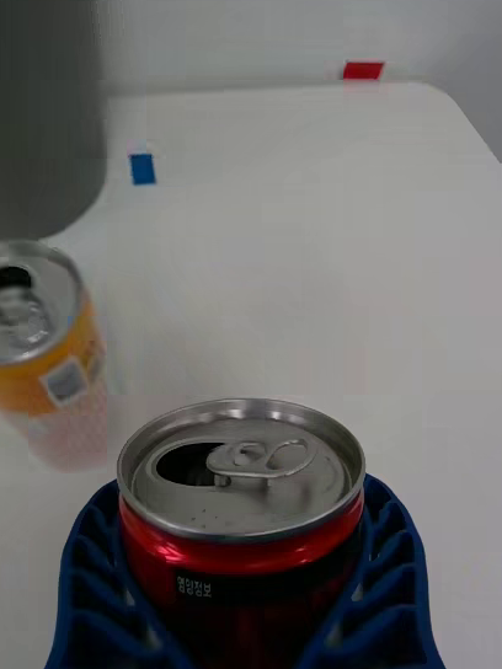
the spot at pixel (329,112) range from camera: 0.458 m
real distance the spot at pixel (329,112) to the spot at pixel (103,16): 0.215 m
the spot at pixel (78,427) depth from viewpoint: 0.214 m
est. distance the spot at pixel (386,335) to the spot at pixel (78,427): 0.214 m
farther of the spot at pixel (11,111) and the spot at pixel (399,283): the spot at pixel (399,283)
